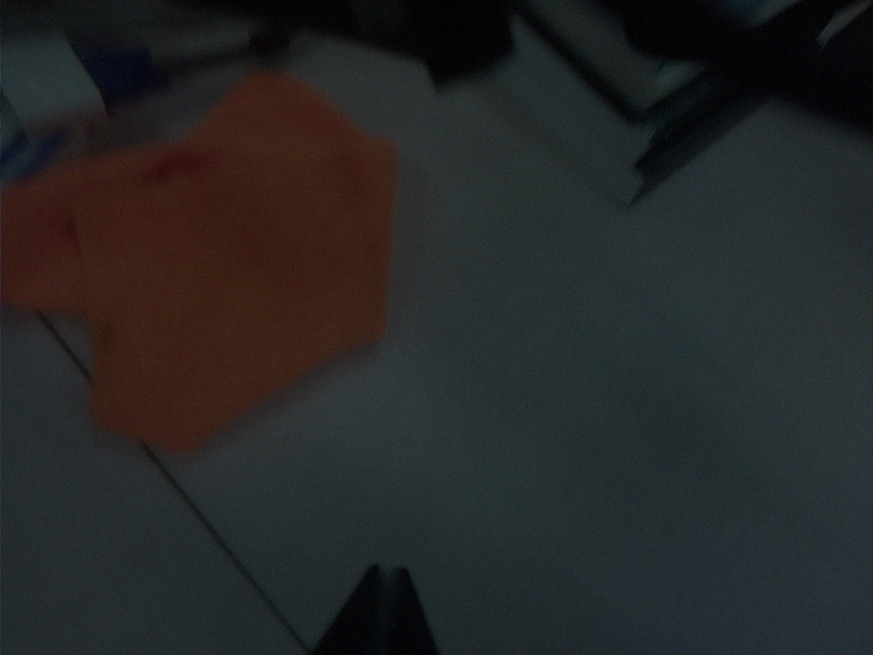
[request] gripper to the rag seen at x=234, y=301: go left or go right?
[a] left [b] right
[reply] a
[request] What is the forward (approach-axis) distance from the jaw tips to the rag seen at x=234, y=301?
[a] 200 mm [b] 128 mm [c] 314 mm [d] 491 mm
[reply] a
